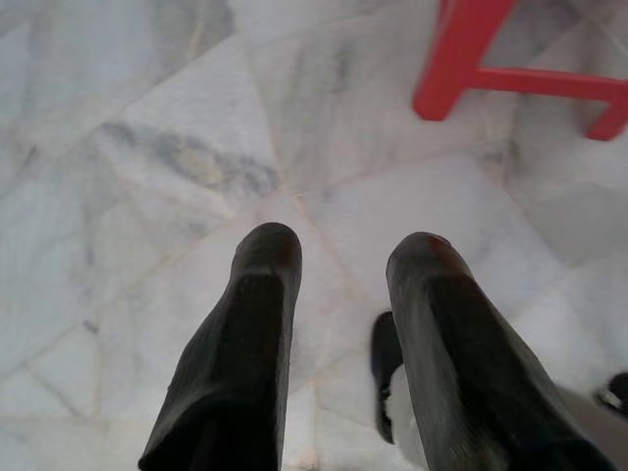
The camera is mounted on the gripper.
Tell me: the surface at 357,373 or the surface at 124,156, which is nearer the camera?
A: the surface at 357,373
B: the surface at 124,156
A
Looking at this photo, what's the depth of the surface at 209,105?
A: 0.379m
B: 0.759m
B
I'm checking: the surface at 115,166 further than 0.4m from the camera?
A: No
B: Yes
B
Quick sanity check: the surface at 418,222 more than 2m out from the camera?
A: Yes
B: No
B
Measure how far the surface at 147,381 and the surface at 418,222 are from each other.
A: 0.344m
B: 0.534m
B
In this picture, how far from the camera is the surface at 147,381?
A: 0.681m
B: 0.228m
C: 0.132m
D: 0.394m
A
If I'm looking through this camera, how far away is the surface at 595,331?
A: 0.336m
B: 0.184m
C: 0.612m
C
